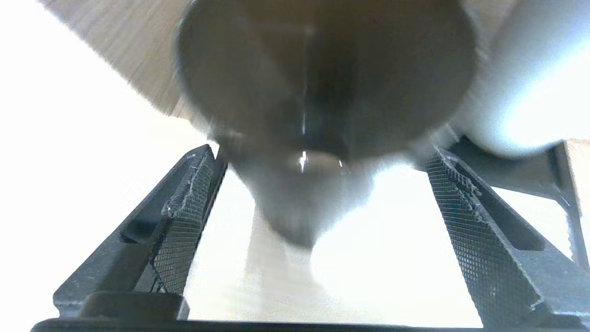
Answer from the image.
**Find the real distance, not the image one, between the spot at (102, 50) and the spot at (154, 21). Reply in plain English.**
They're about 0.045m apart.

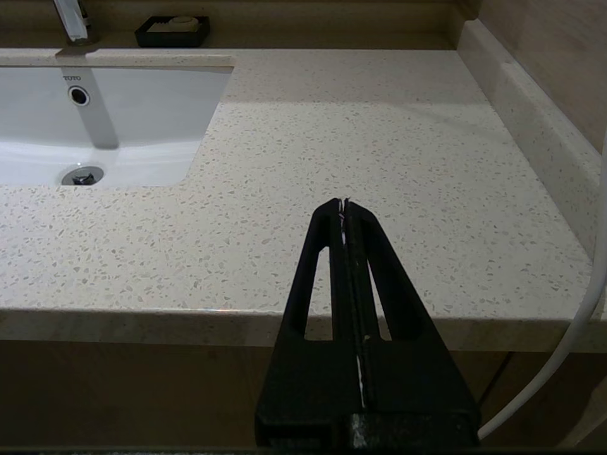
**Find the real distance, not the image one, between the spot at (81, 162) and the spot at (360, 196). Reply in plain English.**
They're about 0.500m apart.

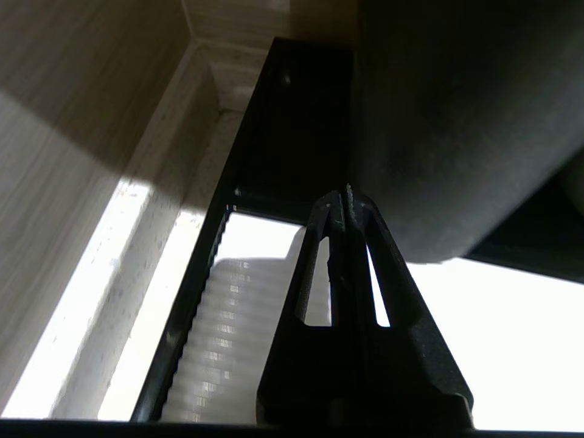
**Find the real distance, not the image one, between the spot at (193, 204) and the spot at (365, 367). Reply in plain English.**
They're about 0.184m apart.

